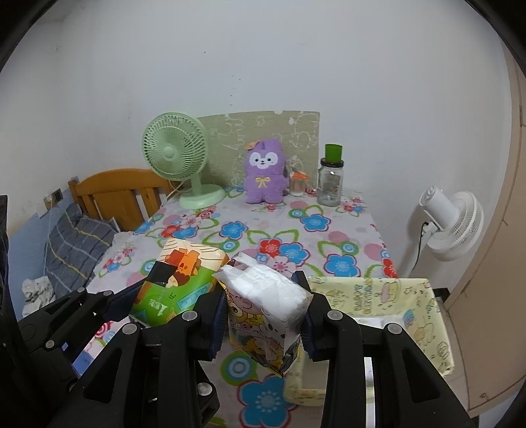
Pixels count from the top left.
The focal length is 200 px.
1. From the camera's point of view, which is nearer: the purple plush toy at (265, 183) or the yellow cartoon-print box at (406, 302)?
The yellow cartoon-print box is closest.
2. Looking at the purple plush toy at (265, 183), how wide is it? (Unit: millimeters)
It's about 119 mm across.
